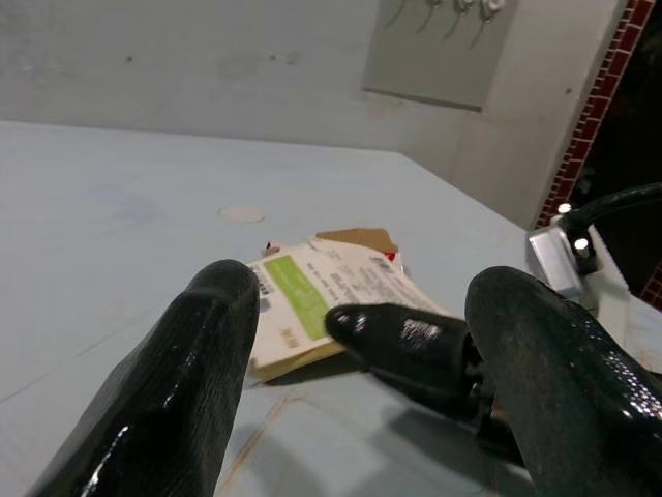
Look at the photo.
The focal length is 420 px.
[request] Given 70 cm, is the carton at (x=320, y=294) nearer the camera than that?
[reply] Yes.
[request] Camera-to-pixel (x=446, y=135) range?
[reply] ~93.2 cm.
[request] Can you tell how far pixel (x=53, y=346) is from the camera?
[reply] ~23.4 cm.
